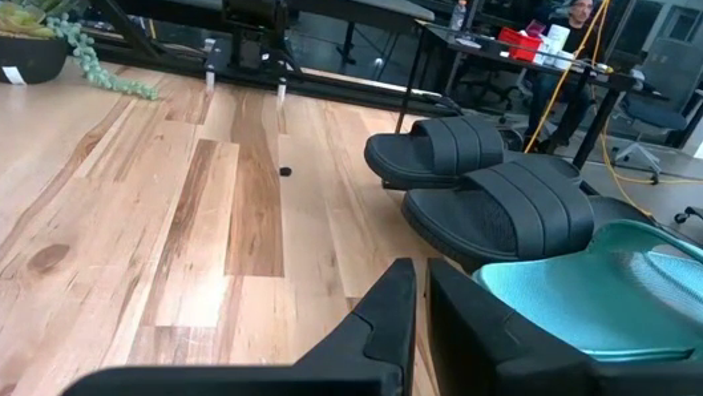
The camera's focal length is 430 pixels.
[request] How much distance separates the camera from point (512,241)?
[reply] 32.6 centimeters
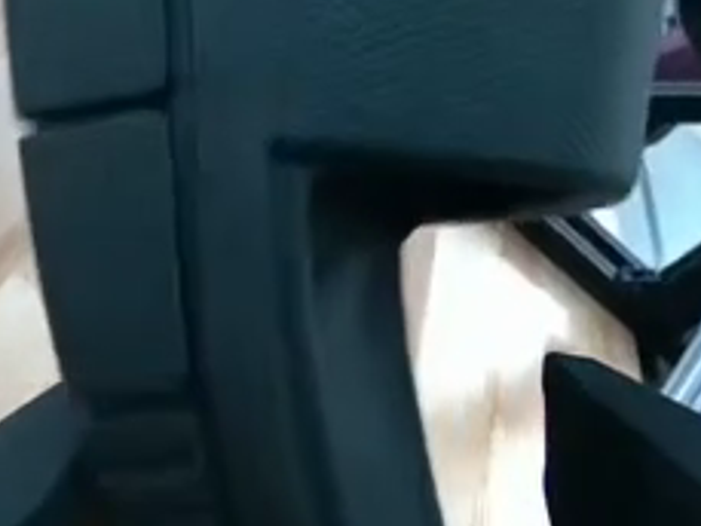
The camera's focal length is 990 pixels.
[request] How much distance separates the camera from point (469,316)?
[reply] 56.0 centimeters
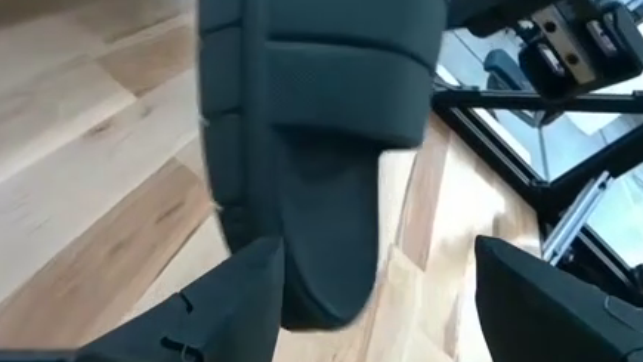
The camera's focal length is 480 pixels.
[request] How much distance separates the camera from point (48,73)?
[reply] 29.6 centimeters
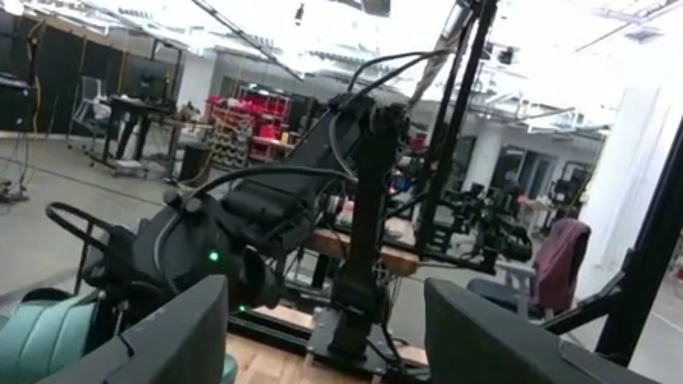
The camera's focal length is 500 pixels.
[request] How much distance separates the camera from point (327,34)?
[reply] 521.5 centimeters
